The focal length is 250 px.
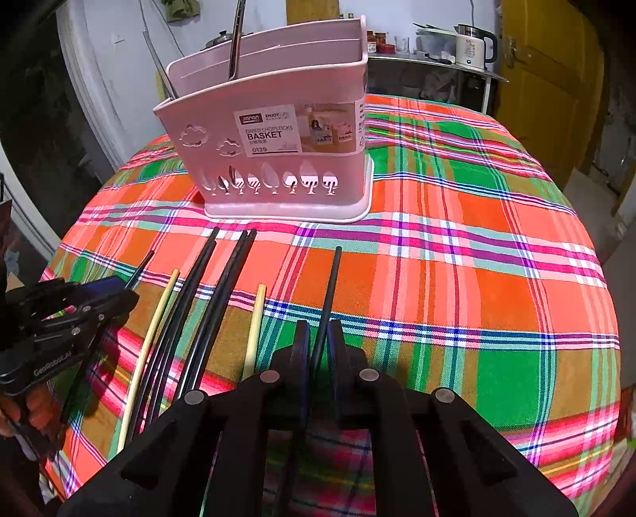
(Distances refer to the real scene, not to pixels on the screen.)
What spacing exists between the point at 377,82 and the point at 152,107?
1.291 metres

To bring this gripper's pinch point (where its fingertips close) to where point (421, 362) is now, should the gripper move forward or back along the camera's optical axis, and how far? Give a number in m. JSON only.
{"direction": "back", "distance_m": 0.022}

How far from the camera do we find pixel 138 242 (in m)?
0.196

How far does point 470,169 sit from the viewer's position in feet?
0.627

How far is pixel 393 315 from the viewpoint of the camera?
0.125 meters

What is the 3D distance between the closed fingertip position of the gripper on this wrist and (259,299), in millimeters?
40

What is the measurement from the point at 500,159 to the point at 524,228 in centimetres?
11.3

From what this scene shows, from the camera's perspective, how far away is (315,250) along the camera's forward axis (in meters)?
0.159

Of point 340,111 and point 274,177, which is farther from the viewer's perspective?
point 274,177

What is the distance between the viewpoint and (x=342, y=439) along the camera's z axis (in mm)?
93

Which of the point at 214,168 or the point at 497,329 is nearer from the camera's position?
the point at 497,329

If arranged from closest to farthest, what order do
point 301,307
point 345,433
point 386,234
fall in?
point 345,433 → point 301,307 → point 386,234

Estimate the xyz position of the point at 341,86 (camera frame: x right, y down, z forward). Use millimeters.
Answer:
(12, -89, 96)

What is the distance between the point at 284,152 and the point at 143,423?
19.5 centimetres

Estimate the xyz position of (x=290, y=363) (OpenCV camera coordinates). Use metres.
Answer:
(-0.010, 0.036, 0.086)

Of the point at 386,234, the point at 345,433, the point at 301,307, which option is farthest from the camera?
the point at 386,234

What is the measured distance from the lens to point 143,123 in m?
0.912

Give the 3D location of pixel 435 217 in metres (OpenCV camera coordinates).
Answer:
(0.087, -0.036, 0.161)

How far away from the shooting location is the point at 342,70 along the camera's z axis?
0.289ft

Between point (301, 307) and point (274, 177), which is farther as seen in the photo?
point (274, 177)

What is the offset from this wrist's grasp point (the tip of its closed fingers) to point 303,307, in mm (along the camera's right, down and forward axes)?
(-9, -14, 8)

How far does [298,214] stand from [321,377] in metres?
0.115

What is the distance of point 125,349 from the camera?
0.132 meters

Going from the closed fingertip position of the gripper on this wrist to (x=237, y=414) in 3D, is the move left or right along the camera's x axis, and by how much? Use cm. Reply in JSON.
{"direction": "left", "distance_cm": 2.4}

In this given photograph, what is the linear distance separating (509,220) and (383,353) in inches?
5.89

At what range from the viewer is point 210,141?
0.451 ft

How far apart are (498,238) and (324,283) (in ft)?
0.430
